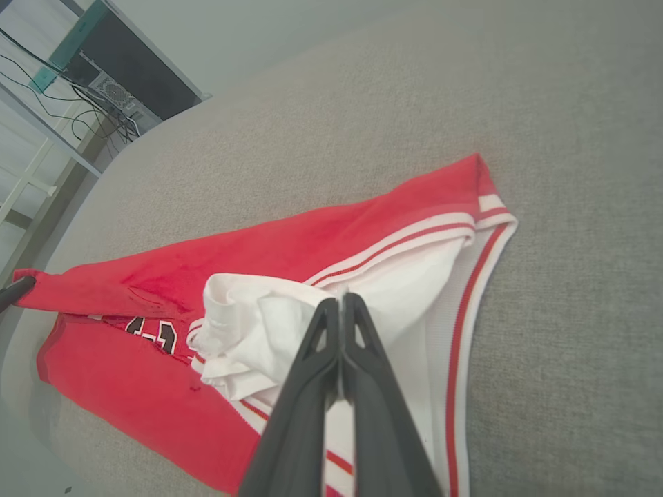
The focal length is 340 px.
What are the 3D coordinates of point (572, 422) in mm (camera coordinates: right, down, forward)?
(83, 60, 114)

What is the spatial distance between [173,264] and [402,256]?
19.2 cm

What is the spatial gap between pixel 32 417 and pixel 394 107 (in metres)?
0.46

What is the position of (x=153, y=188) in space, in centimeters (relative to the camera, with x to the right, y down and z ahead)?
(-22.1, -7.4, 42.3)

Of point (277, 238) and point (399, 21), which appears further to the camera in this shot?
point (399, 21)

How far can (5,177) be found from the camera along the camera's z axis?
4.502 ft

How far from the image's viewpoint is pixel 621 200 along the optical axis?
13.6 centimetres

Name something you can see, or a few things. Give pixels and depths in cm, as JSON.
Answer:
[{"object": "garment", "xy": [324, 255], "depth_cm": 17.6}]

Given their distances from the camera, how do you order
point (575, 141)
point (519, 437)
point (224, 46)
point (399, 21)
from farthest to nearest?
point (224, 46), point (399, 21), point (575, 141), point (519, 437)

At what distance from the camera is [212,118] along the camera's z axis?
432 millimetres

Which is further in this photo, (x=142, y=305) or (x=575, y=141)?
(x=142, y=305)

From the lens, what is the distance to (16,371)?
0.42 meters

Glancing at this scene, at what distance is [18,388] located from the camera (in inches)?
15.58

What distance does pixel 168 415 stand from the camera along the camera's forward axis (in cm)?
20.1

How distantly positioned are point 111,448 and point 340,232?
9.53 inches

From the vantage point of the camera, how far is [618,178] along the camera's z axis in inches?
5.51

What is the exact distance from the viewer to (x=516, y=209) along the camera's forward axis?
15.6 cm

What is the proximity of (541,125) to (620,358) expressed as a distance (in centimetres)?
11.6
